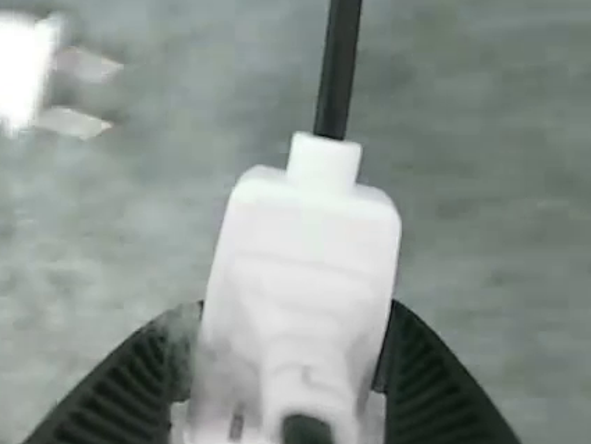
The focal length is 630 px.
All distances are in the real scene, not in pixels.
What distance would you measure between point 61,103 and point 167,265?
0.049 metres

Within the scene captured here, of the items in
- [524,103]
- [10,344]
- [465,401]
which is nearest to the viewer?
[465,401]

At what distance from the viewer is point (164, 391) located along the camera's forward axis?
0.103 metres

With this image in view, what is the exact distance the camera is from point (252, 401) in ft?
0.360

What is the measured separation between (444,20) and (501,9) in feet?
0.042

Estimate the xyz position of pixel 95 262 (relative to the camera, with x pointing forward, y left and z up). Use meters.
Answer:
(0.168, 0.053, -0.011)

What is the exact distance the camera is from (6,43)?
0.154 metres

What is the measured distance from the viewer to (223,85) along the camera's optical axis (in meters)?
0.154

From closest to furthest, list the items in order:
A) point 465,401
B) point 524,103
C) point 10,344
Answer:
point 465,401
point 524,103
point 10,344

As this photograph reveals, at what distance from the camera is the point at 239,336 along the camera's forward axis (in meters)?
0.109

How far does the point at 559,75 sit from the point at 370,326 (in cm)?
8.1

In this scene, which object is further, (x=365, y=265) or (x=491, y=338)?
(x=491, y=338)

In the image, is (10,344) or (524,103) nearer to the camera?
(524,103)

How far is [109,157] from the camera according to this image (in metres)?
0.161

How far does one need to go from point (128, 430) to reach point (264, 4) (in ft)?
0.330

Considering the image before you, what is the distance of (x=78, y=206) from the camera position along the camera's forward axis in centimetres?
16.5

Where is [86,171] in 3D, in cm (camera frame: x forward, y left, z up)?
(16.3, 5.4, 1.3)

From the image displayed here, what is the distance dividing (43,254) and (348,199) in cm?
9.8

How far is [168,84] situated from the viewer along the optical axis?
0.155 metres

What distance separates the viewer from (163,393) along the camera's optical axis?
4.03 inches

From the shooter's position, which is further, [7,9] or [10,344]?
[10,344]

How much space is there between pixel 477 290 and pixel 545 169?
34 millimetres

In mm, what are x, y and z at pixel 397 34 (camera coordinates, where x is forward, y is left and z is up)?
(148, -24, 44)
